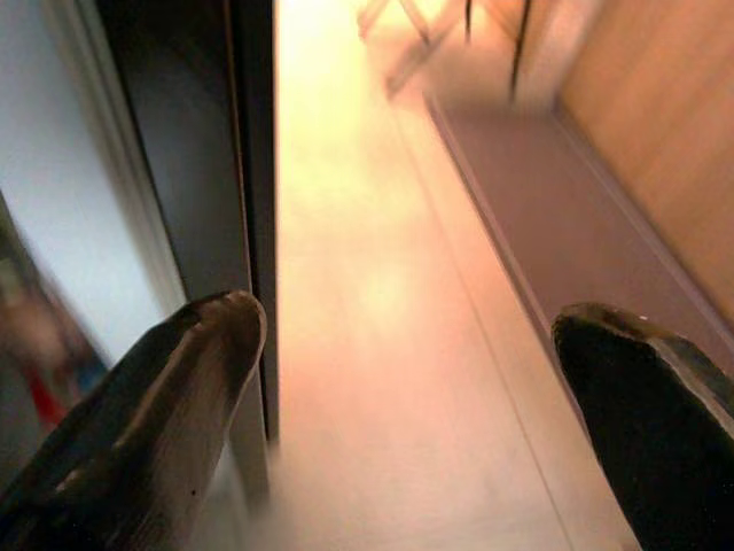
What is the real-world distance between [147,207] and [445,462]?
0.797 metres

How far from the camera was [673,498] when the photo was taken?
0.066 meters

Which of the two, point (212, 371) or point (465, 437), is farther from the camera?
point (465, 437)

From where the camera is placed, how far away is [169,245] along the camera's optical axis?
0.542 feet

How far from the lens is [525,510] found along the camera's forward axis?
2.655 ft

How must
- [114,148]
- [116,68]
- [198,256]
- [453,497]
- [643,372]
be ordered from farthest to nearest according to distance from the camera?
1. [453,497]
2. [198,256]
3. [114,148]
4. [116,68]
5. [643,372]

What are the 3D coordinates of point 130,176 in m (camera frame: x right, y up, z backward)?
(-0.066, 0.027, -0.131)

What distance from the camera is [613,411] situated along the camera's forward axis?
0.079 meters

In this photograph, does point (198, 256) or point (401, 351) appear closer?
point (198, 256)

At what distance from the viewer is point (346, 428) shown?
83.1 centimetres

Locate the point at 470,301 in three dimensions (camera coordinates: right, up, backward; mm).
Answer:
(235, -66, -1025)

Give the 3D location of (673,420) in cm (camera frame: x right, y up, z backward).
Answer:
(4.4, -2.1, -6.6)

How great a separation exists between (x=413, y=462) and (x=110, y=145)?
2.627 feet

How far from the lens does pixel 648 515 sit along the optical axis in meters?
0.072

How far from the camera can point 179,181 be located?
13.4 centimetres

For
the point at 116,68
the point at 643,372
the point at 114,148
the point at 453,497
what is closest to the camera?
the point at 643,372

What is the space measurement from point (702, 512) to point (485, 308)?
38.88 inches

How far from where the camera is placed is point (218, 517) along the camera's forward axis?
740mm

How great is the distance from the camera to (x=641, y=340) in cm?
7.3

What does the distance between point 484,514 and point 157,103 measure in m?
0.862

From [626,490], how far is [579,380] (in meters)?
0.020

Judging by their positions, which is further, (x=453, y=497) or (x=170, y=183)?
(x=453, y=497)

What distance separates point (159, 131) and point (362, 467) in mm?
784
